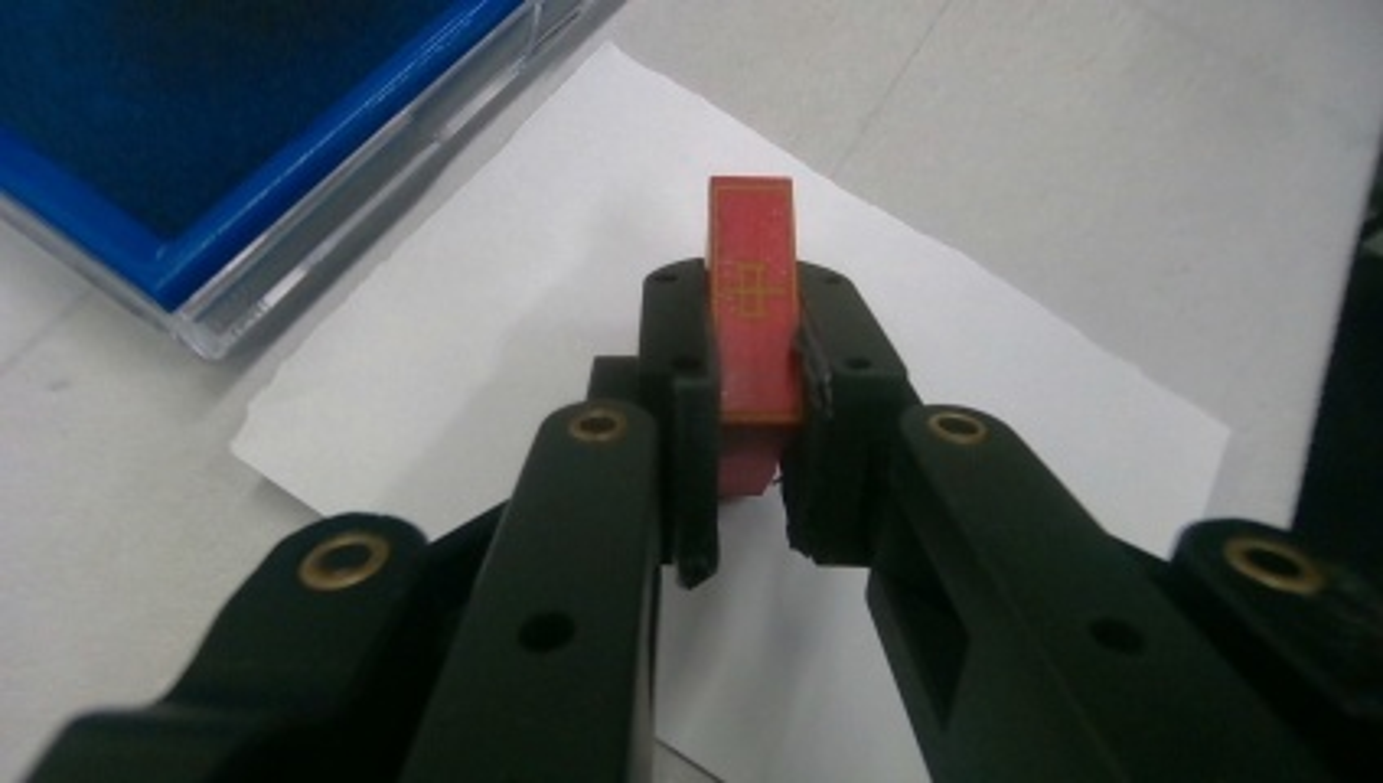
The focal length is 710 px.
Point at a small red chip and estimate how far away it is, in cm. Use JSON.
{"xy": [751, 252], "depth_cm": 10.3}
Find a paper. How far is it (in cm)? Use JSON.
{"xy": [396, 415], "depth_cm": 11.5}
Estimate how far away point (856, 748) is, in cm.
10.7
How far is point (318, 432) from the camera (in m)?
0.112
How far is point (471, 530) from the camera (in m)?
0.075
